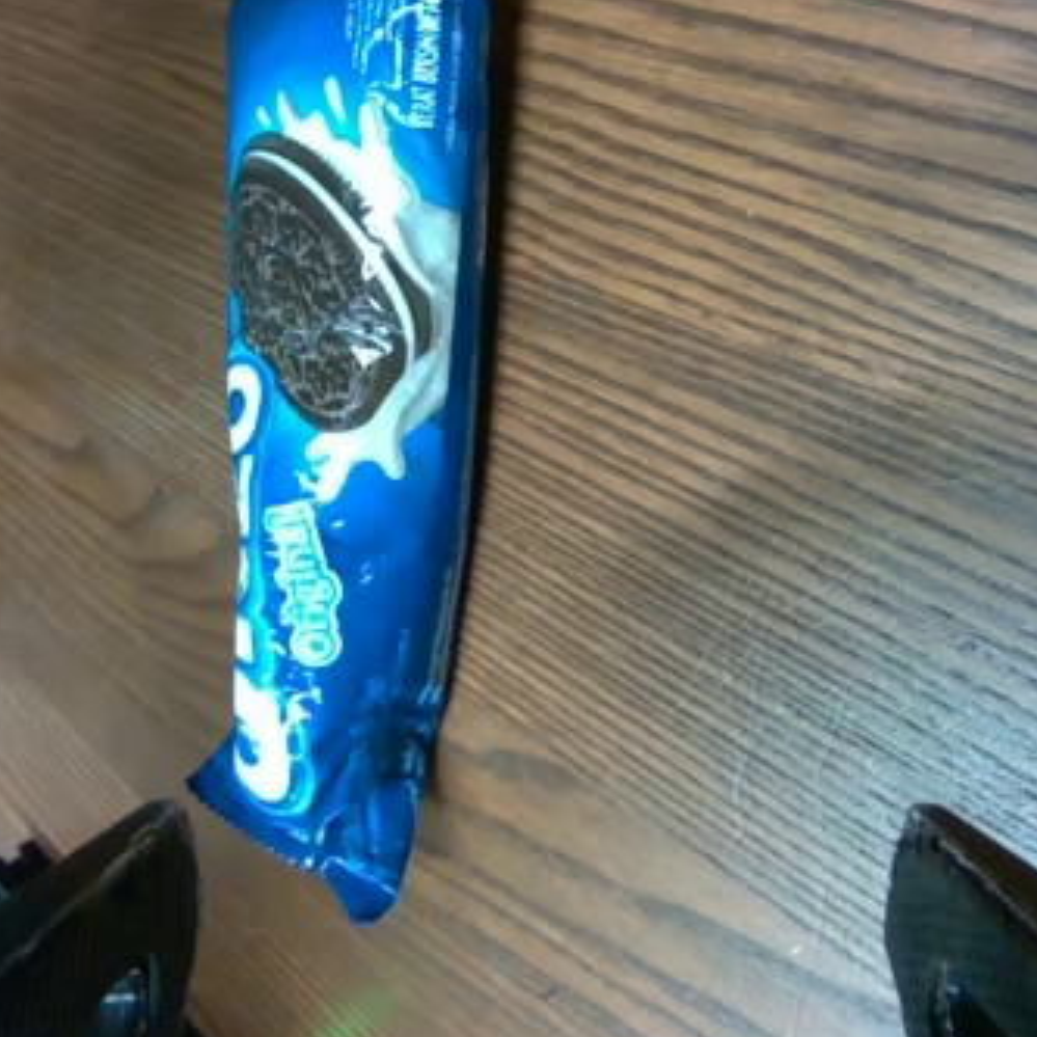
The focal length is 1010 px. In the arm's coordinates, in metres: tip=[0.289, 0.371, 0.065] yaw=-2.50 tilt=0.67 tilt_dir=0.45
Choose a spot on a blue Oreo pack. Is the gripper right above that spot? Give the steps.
Blue Oreo pack: at (356, 10)
Where the gripper would land: (848, 605)
Offset right in the image ~ -0.076 m
Offset up in the image ~ 0.084 m
Image right, in the arm's axes = (cos(yaw), sin(yaw)) = (cos(-2.50), sin(-2.50)) = (-0.801, -0.598)
Image up, in the arm's axes = (-sin(yaw), cos(yaw)) = (0.598, -0.801)
Move = offset right * image right + offset up * image up = -0.076 * (-0.801, -0.598) + 0.084 * (0.598, -0.801) = (0.111, -0.022) m
Goal = tip + move = (0.289, 0.371) + (0.111, -0.022) = (0.400, 0.349) m
Length of the move = sqrt(0.111**2 + (-0.022)**2) = 0.113 m
Lined up (within 0.02 m)? 0.113 >= 0.02, so no
